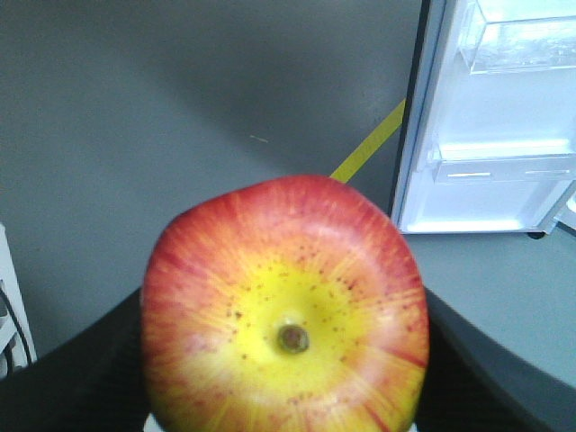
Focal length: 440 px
Of the point at [191, 135] and the point at [471, 268], the camera is closer to the point at [471, 268].
The extra depth of the point at [105, 173] over the point at [519, 162] is 668 mm.
Between the point at [513, 337] and the point at [474, 148], the greater distance from the camera belongs to the point at [513, 337].
The Euclidean distance from the point at [471, 268] to the point at [105, 173] measures 1164 mm.
The point at [47, 292] and the point at [519, 162] sit about 1250 mm from each other.
Measured from the camera, the point at [47, 292] is 1279 mm away.
In the real scene, the point at [474, 148] and the point at [191, 135] are separated by 984 mm, point to point.
